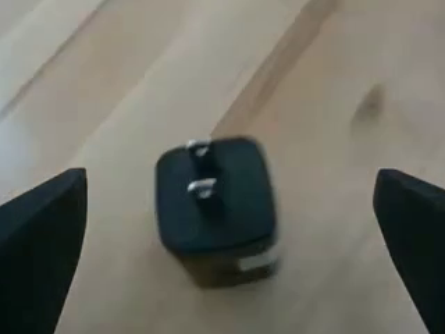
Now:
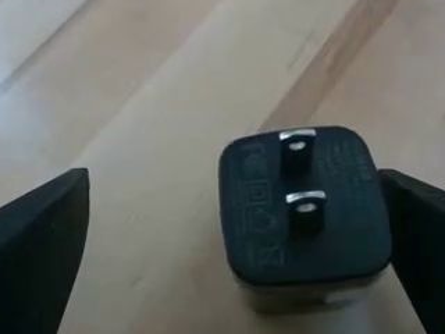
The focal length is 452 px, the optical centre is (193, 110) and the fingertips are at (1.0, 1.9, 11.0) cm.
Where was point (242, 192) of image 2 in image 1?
[171, 189]
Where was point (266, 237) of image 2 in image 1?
[188, 219]
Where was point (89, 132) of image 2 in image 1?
[69, 153]
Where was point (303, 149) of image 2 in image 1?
[207, 153]
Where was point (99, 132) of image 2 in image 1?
[77, 152]
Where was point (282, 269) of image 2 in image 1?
[197, 240]
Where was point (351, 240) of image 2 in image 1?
[247, 215]
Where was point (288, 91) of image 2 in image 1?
[228, 110]
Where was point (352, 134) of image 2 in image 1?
[248, 141]
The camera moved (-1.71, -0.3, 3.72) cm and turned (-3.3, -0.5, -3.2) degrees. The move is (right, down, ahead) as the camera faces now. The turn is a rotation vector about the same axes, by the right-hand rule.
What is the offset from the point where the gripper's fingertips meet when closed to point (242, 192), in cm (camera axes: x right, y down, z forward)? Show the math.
Same point in image 1: (171, 189)
Lens distortion: small
With the camera's turn undone = (171, 189) rotated by (3.3, 0.5, 3.2) degrees = (172, 161)
Shift in x = 172 − 242 = -70 px
Pixels from centre = 172 − 193 = -21 px
Depth = (focal length × move right − pixels from centre × move ahead) ÷ shift = (452 × (-1.71) − (-21) × 3.72) ÷ (-70) = (-772.92 − (-78.12)) ÷ (-70) = -694.8 ÷ (-70) = 9.9 cm
Right of the camera = (x − centre x) × depth ÷ focal length = (242 − 193) × 9.9 ÷ 452 = 1.1 cm
Down from the camera = (y − centre y) × depth ÷ focal length = (192 − 110) × 9.9 ÷ 452 = 1.8 cm
From the fingertips = (right, down, depth) − fingertips = (1.1, 1.8, 9.9) − (1.0, 1.9, 11.0) = (0.1, -0.1, -1.1) cm
Between the fingers? yes
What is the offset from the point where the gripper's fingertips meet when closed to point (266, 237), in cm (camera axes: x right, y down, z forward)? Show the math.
Same point in image 1: (188, 219)
Lens distortion: small
With the camera's turn undone = (188, 219) rotated by (3.3, 0.5, 3.2) degrees = (187, 191)
Shift in x = 187 − 266 = -79 px
Pixels from centre = 187 − 193 = -6 px
Depth = (focal length × move right − pixels from centre × move ahead) ÷ shift = (452 × (-1.71) − (-6) × 3.72) ÷ (-79) = (-772.92 − (-22.32)) ÷ (-79) = -750.6 ÷ (-79) = 9.5 cm
Right of the camera = (x − centre x) × depth ÷ focal length = (266 − 193) × 9.5 ÷ 452 = 1.5 cm
Down from the camera = (y − centre y) × depth ÷ focal length = (237 − 110) × 9.5 ÷ 452 = 2.7 cm
From the fingertips = (right, down, depth) − fingertips = (1.5, 2.7, 9.5) − (1.0, 1.9, 11.0) = (0.5, 0.8, -1.5) cm
Between the fingers? yes
